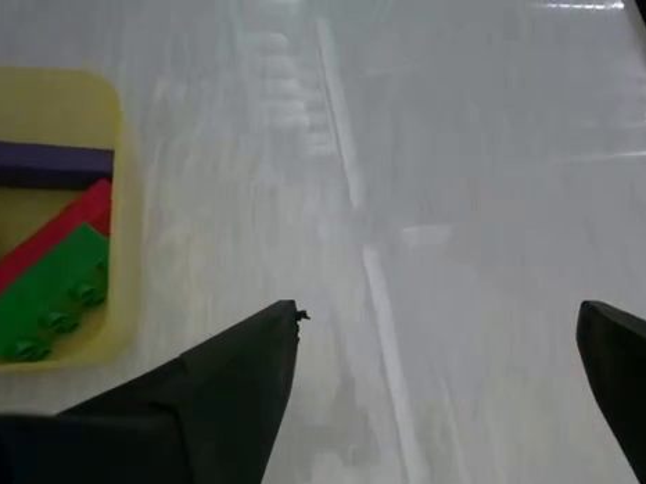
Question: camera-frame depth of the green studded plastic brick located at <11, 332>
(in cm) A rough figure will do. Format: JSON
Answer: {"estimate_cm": 19}

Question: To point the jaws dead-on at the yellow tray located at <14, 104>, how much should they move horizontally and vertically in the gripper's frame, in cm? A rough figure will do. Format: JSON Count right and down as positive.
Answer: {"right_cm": -18, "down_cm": -5}

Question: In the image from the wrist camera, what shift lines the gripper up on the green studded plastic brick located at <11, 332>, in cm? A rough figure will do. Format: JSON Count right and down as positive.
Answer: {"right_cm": -17, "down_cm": 4}

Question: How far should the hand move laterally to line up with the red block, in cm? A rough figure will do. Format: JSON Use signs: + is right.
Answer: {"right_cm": -16}

